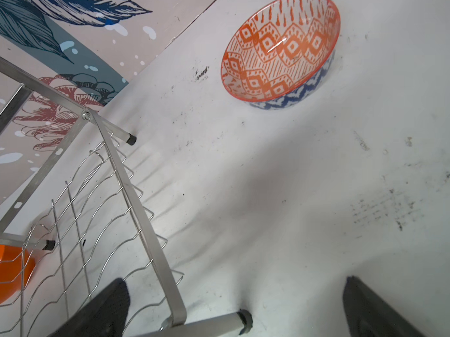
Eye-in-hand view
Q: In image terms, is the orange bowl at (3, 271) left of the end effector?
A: Yes
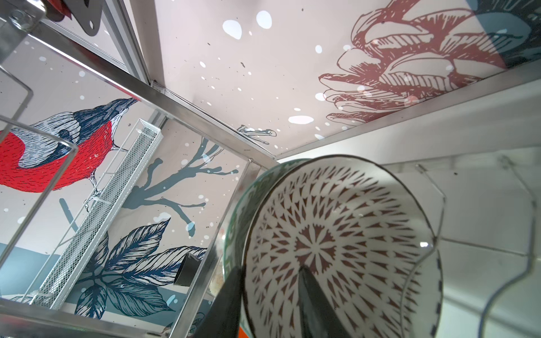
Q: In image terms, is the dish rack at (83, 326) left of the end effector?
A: Yes
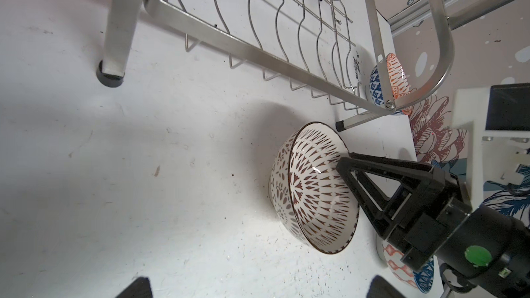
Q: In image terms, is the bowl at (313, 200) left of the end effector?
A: No
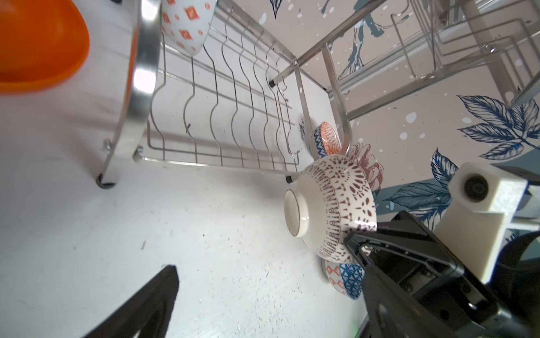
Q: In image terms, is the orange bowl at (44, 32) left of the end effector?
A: Yes
